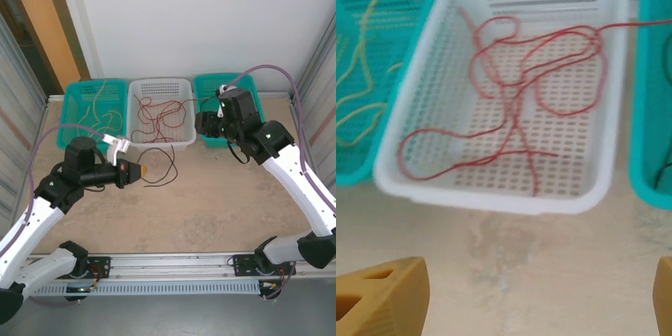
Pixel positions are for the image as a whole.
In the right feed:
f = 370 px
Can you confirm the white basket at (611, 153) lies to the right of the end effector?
Yes.

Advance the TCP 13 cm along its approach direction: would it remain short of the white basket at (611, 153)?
Yes.

